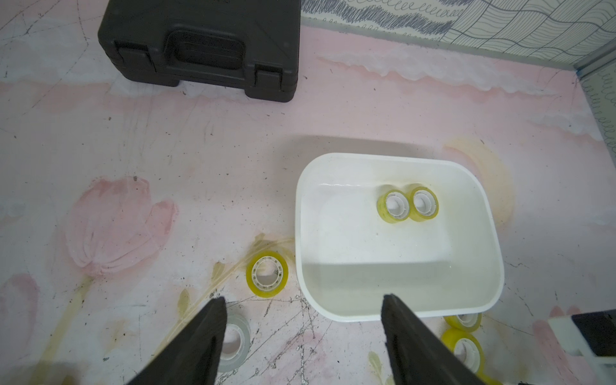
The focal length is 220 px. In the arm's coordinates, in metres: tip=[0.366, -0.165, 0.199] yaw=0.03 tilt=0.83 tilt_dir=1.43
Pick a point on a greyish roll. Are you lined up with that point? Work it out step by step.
Greyish roll: pixel (245, 336)
Where the gripper would land, going straight down: (279, 286)
Error right in the image ~ -0.033 m
Error up in the image ~ -0.045 m
Image right, in the arm's axes = (cos(yaw), sin(yaw)) = (cos(0.03), sin(0.03)) = (1.000, 0.030)
Image up, in the arm's axes = (-sin(yaw), cos(yaw)) = (-0.030, 1.000)
Move = error right * image right + error up * image up = -0.033 * (1.000, 0.030) + (-0.045) * (-0.030, 1.000) = (-0.032, -0.046) m
Target = tip + move = (0.366, -0.165) + (-0.032, -0.046) = (0.334, -0.211) m
Distance to move = sqrt((-0.032)**2 + (-0.046)**2) = 0.056 m
Lined up (within 0.02 m)? 0.056 >= 0.02, so no
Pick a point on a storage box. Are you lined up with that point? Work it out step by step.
Storage box: pixel (367, 253)
Where the gripper would land, going straight down: (279, 286)
Error right in the image ~ 0.116 m
Error up in the image ~ 0.035 m
Image right, in the arm's axes = (cos(yaw), sin(yaw)) = (cos(0.03), sin(0.03)) = (1.000, 0.030)
Image up, in the arm's axes = (-sin(yaw), cos(yaw)) = (-0.030, 1.000)
Move = error right * image right + error up * image up = 0.116 * (1.000, 0.030) + 0.035 * (-0.030, 1.000) = (0.115, 0.038) m
Target = tip + move = (0.366, -0.165) + (0.115, 0.038) = (0.481, -0.127) m
Distance to move = sqrt(0.115**2 + 0.038**2) = 0.121 m
Lined up (within 0.02 m)? 0.121 >= 0.02, so no
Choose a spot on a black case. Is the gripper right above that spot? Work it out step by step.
Black case: pixel (199, 50)
Where the gripper would land, going straight down: (279, 286)
Error right in the image ~ -0.116 m
Error up in the image ~ 0.270 m
Image right, in the arm's axes = (cos(yaw), sin(yaw)) = (cos(0.03), sin(0.03)) = (1.000, 0.030)
Image up, in the arm's axes = (-sin(yaw), cos(yaw)) = (-0.030, 1.000)
Move = error right * image right + error up * image up = -0.116 * (1.000, 0.030) + 0.270 * (-0.030, 1.000) = (-0.124, 0.267) m
Target = tip + move = (0.366, -0.165) + (-0.124, 0.267) = (0.242, 0.102) m
Distance to move = sqrt((-0.124)**2 + 0.267**2) = 0.294 m
Lined up (within 0.02 m)? 0.294 >= 0.02, so no
